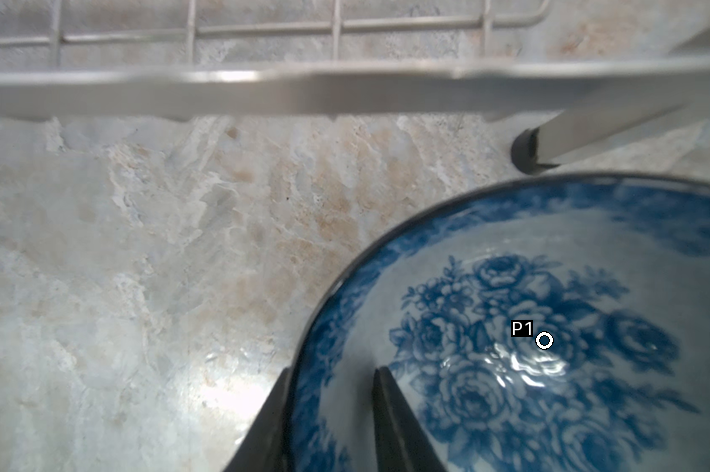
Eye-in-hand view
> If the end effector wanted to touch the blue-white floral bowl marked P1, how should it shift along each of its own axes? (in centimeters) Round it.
Right 7 centimeters, up 1 centimeter, forward 0 centimeters
